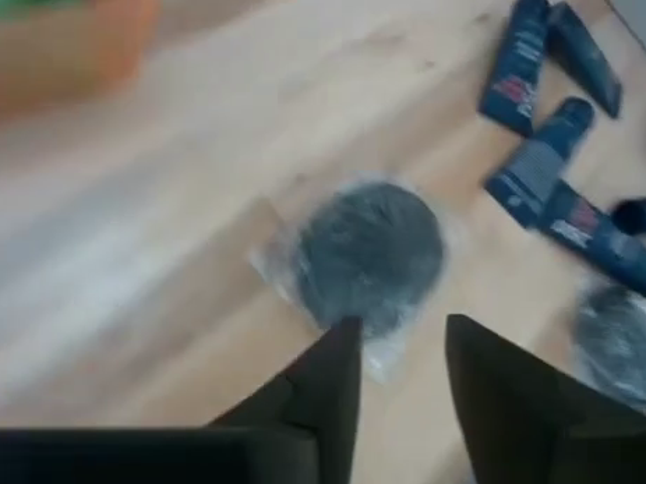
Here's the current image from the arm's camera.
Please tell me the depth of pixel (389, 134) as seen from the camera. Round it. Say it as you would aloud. Twenty-eight centimetres.
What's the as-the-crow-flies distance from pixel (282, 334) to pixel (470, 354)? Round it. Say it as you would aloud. Fifteen centimetres.
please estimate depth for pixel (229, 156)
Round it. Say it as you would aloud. Twenty-four centimetres.
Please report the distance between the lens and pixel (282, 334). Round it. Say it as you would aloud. Twenty-three centimetres.
